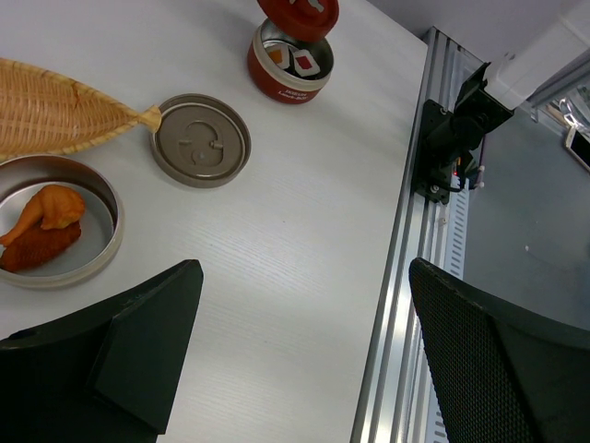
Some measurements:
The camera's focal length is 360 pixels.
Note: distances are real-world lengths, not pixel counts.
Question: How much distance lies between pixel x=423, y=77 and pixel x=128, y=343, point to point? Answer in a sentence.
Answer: The vector from pixel x=423, y=77 to pixel x=128, y=343 has a length of 71.4 centimeters.

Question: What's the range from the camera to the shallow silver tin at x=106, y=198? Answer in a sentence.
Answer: From where the picture was taken, the shallow silver tin at x=106, y=198 is about 34.7 centimeters away.

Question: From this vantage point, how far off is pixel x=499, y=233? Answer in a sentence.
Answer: From the lens, pixel x=499, y=233 is about 60.7 centimeters away.

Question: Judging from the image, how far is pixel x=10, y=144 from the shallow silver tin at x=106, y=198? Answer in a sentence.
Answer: The distance from pixel x=10, y=144 to the shallow silver tin at x=106, y=198 is 10.1 centimeters.

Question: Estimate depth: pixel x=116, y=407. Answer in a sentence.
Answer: By my estimate, pixel x=116, y=407 is 8.5 centimeters from the camera.

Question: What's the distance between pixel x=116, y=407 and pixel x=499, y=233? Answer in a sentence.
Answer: Measured point to point, pixel x=116, y=407 and pixel x=499, y=233 are 64.7 centimeters apart.

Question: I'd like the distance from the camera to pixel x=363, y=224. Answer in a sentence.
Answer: In this image, the depth of pixel x=363, y=224 is roughly 49.6 centimeters.

